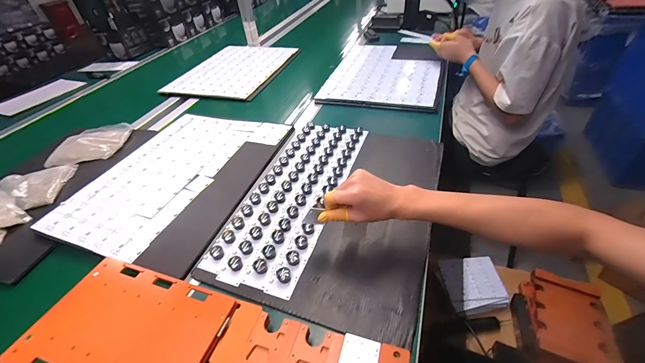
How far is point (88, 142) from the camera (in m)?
0.819
